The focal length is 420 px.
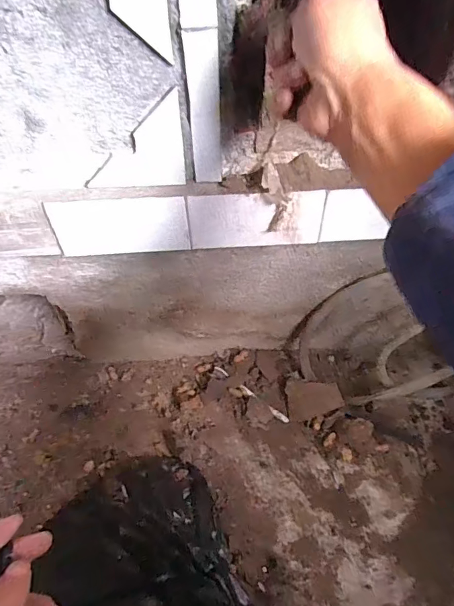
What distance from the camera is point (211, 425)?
696 millimetres

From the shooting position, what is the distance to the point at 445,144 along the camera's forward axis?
226mm

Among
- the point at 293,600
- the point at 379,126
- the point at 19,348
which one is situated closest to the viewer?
the point at 379,126

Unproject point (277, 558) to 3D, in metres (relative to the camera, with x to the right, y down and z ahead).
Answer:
(0.069, 0.355, 0.585)

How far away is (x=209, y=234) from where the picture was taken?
0.483m

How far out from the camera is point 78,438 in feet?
2.237

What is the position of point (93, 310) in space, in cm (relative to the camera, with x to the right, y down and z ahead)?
(-20.1, 1.1, 63.0)

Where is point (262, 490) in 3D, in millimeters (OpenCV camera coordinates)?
(55, 287, 644)

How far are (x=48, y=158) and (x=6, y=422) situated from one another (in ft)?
1.583

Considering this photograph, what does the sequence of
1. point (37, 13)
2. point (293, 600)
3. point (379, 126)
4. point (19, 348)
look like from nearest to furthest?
point (379, 126)
point (37, 13)
point (293, 600)
point (19, 348)

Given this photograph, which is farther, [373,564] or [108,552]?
[373,564]

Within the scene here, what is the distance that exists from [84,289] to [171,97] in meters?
0.314

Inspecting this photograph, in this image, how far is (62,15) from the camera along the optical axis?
0.316 metres

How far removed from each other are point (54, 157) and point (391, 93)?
1.051ft

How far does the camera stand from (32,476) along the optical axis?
25.73 inches

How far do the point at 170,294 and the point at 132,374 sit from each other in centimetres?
20.8

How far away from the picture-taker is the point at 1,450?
2.231ft

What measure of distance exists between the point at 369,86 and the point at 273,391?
0.556 meters

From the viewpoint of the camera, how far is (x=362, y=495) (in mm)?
635

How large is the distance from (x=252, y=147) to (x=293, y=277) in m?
0.228

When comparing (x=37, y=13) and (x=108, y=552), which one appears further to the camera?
(x=108, y=552)

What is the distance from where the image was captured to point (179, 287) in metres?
0.607

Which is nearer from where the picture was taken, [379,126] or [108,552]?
[379,126]
